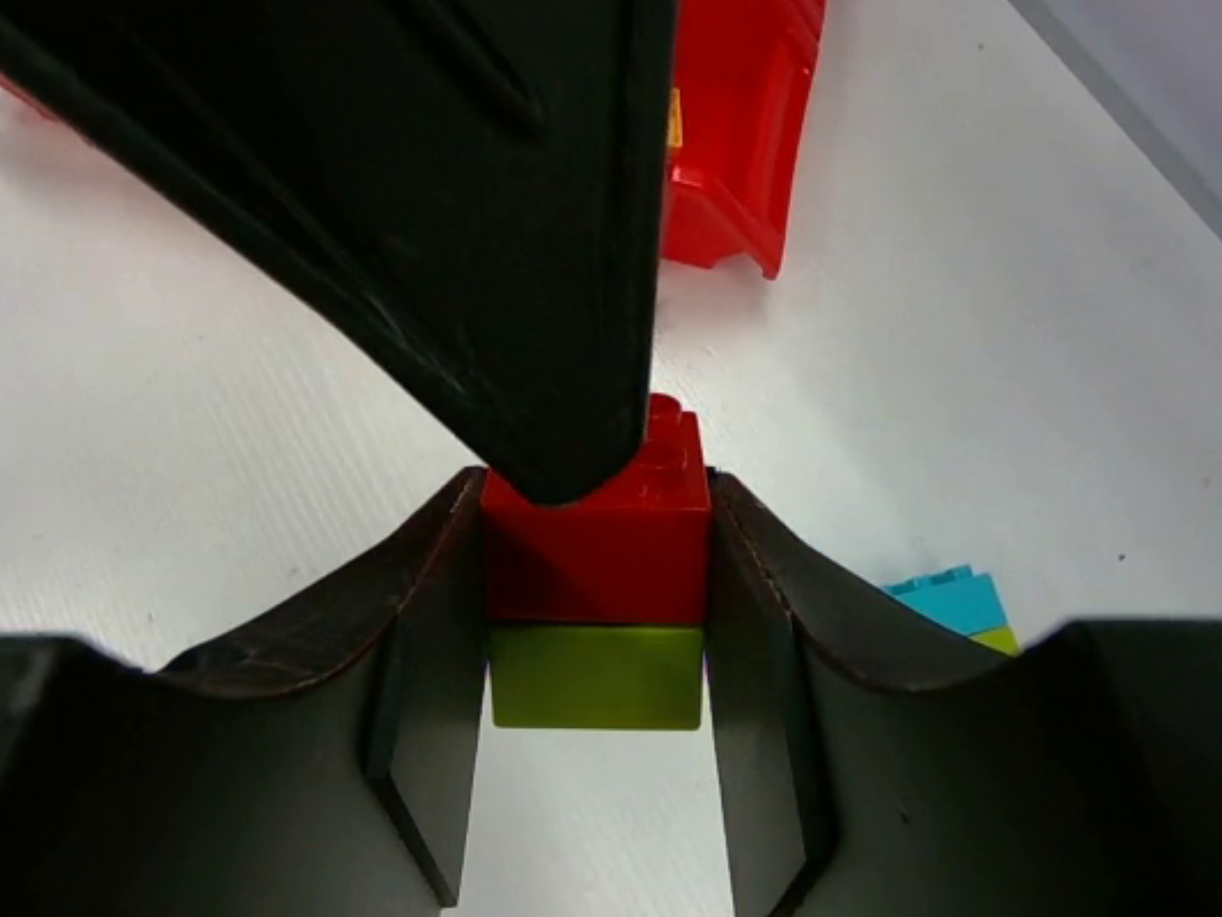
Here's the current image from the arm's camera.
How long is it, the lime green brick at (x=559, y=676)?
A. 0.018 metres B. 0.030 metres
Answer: B
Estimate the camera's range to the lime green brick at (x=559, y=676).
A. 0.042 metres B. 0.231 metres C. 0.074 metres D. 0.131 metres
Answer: D
